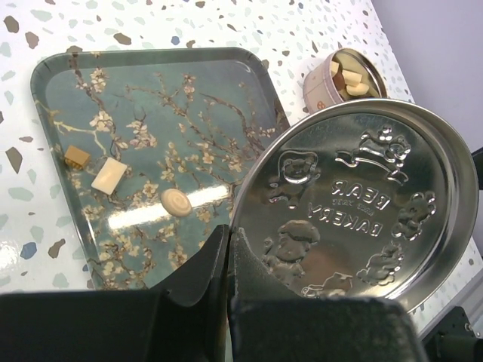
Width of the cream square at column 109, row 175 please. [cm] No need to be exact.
2 cm
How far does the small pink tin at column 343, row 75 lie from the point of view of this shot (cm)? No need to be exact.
53 cm
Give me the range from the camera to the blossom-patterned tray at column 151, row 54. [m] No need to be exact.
0.37 m
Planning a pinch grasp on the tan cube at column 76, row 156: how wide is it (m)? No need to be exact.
0.02 m
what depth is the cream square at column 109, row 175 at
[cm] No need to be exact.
30 cm
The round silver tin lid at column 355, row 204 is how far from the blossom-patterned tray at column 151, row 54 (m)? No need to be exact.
0.33 m
